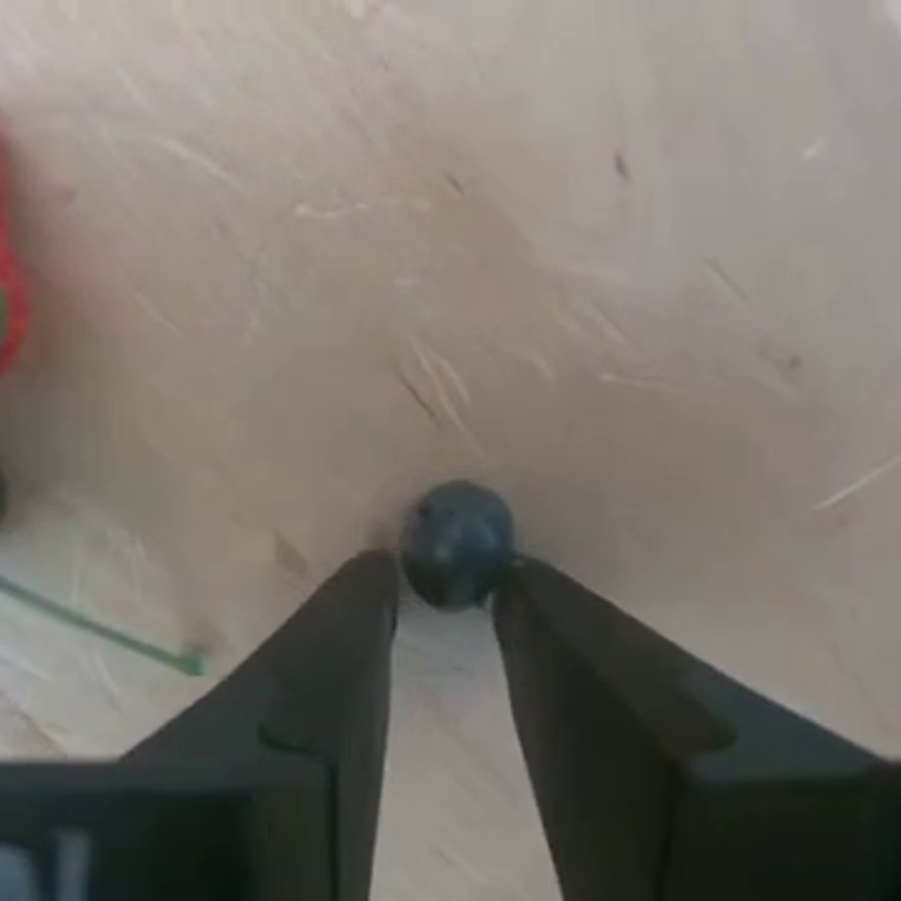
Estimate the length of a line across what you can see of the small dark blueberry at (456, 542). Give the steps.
Physical span ≈ 1.6 cm
Opposite edges: (451, 481), (462, 608)
Apparent span = √((462 - 451)² + (608 - 481)²) = 127 px
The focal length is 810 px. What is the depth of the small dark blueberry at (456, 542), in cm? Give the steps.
Depth = focal length · physical span / apparent span = 810 · 1.6 / 127 = 10.2 cm
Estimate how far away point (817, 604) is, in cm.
10.6
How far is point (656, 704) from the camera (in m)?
0.064
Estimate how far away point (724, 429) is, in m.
0.101
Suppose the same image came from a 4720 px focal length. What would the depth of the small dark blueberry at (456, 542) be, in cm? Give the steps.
Depth = focal length · physical span / apparent span = 4720 · 1.6 / 127 = 59.5 cm
